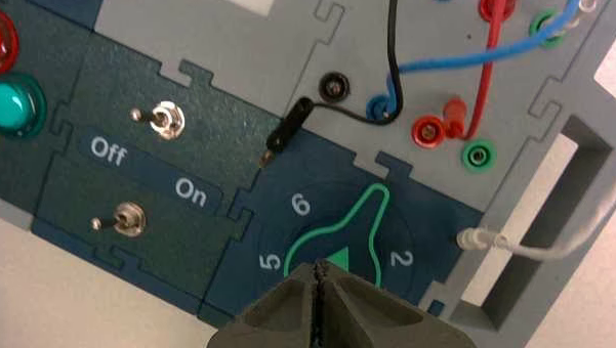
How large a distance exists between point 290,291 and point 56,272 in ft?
0.929

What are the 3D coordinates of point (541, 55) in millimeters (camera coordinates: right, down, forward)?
(96, -49, 186)

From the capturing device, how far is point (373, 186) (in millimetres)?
197

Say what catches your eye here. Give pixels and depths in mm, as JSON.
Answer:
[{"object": "knob", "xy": [348, 245], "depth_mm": 201}]

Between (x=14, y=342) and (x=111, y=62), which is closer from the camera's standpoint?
(x=111, y=62)

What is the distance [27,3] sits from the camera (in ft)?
0.672

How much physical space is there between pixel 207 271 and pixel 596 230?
0.177 m

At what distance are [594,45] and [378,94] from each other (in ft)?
0.288

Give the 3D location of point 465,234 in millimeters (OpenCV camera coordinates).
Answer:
(62, 24, 173)

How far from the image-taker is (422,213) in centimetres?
19.8

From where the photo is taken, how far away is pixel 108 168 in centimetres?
21.1

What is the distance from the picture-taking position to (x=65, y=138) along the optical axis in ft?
0.692

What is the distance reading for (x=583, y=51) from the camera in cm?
18.4

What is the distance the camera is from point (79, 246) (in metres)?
0.218

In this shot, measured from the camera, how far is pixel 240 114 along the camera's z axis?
0.659 feet

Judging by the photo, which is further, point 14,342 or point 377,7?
point 14,342

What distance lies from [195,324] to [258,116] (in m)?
0.184
